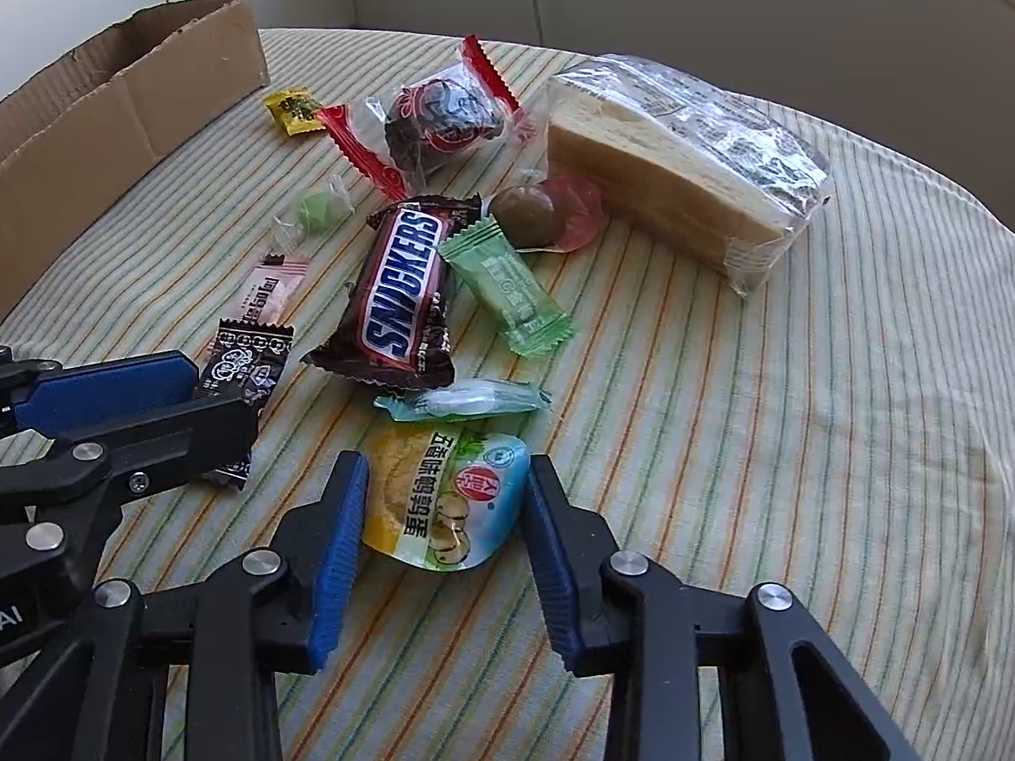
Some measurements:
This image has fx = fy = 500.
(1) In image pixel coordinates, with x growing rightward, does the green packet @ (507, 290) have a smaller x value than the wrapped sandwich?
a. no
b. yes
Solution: b. yes
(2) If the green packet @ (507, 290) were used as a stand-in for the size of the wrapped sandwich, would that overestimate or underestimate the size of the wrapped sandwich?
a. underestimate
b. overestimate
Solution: a. underestimate
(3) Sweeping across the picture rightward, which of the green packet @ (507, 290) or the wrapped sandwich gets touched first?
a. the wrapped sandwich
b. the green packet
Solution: b. the green packet
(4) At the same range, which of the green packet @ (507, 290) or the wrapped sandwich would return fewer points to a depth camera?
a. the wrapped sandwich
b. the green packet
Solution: b. the green packet
